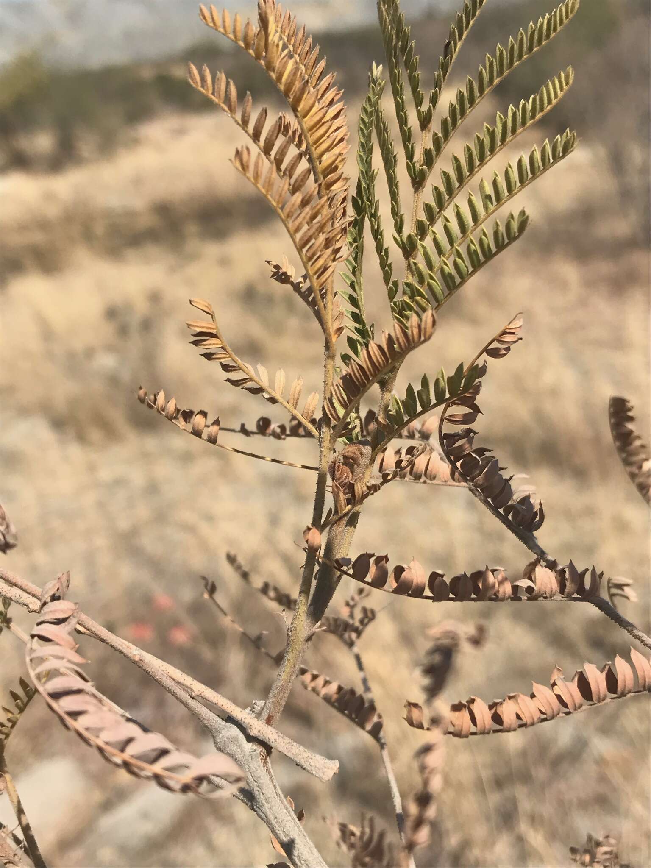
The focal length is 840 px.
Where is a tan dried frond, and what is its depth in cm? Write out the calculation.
Pixel: (471, 581)
Edges: (323, 560), (599, 588)
Size in pixels = √((599 − 323)² + (588 − 560)²) = 277 px
Actual size ≈ 5.6 cm
Depth = focal length × actual size ÷ size in pixels = 840 × 5.6 ÷ 277 = 17.0 cm
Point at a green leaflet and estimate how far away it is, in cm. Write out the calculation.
Pixel: (357, 223)
Edges: (357, 356), (373, 64)
Size in pixels = √((373 − 357)² + (356 − 64)²) = 292 px
Actual size ≈ 6.2 cm
Depth = focal length × actual size ÷ size in pixels = 840 × 6.2 ÷ 292 = 17.8 cm
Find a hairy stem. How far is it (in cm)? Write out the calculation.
Pixel: (308, 569)
Edges: (274, 722), (329, 292)
Size in pixels = √((329 − 274)² + (722 − 292)²) = 434 px
Actual size ≈ 8.9 cm
Depth = focal length × actual size ÷ size in pixels = 840 × 8.9 ÷ 434 = 17.2 cm
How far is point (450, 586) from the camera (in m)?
0.17
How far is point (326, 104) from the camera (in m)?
0.15
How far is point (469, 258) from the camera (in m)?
0.15
